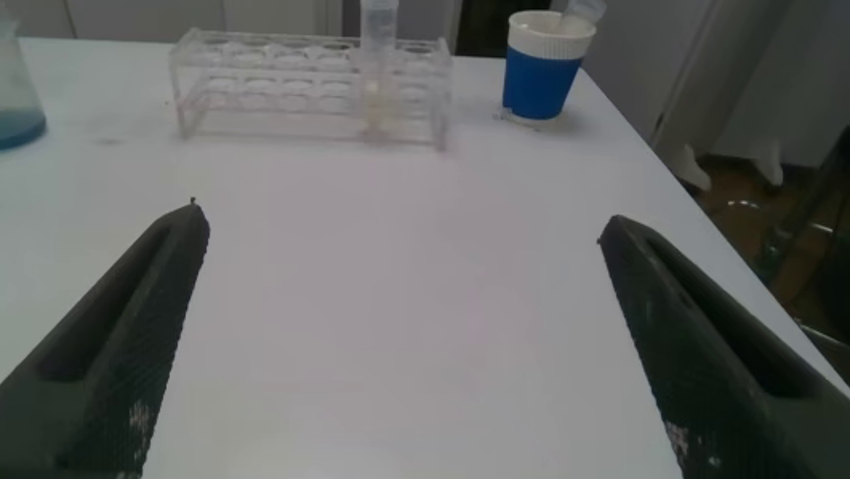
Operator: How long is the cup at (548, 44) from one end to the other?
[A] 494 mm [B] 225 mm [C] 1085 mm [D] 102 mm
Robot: D
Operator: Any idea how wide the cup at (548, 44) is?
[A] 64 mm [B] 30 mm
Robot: A
